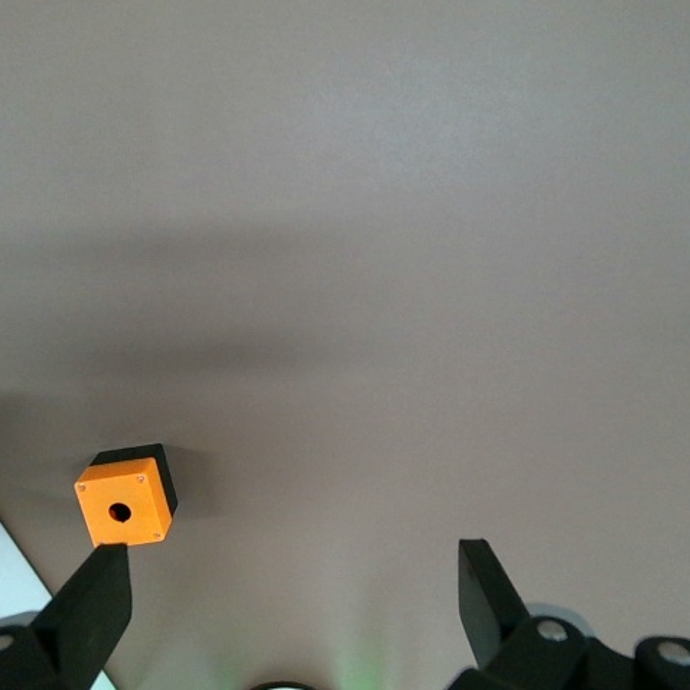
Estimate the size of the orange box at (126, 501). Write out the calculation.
Actual span ~ 9.7 cm
Edge pixels: (118, 451), (134, 545)
Apparent span = sqrt((134 - 118)**2 + (545 - 451)**2) = 95 px
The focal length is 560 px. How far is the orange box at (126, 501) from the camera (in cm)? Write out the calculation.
Depth = focal length * actual span / apparent span = 560 * 9.7 / 95 = 57.2 cm
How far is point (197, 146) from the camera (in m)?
0.51
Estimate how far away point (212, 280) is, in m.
0.55
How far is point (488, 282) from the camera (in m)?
0.55
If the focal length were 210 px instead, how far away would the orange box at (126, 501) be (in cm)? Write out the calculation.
Depth = focal length * actual span / apparent span = 210 * 9.7 / 95 = 21.4 cm
